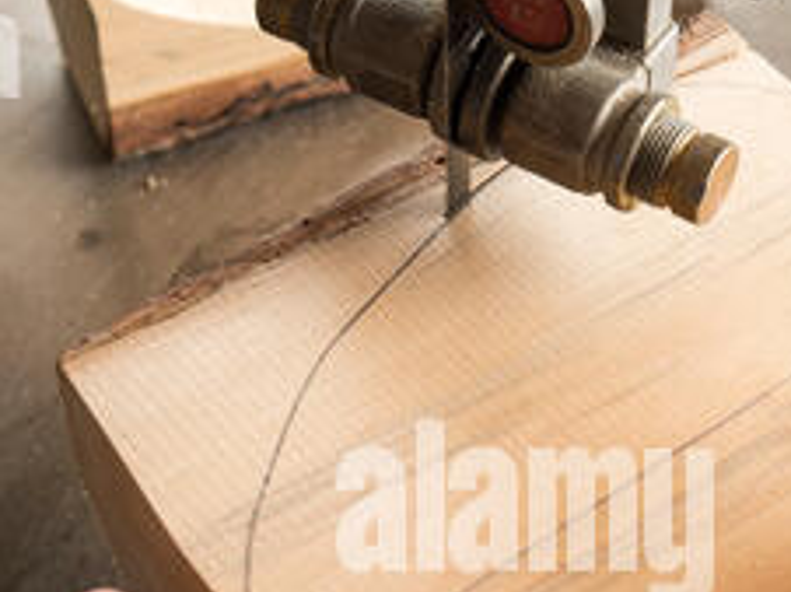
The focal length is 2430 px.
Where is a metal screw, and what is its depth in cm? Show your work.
Location: (670, 162)
Endpoints: (621, 134), (726, 194)
Size in the image = √((726 - 621)² + (194 - 134)²) = 121 px
Physical size ≈ 2.9 cm
Depth = focal length · physical size / size in the image = 2430 · 2.9 / 121 = 58.2 cm
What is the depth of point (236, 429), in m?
0.605
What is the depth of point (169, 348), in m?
0.619
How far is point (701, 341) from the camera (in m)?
0.630
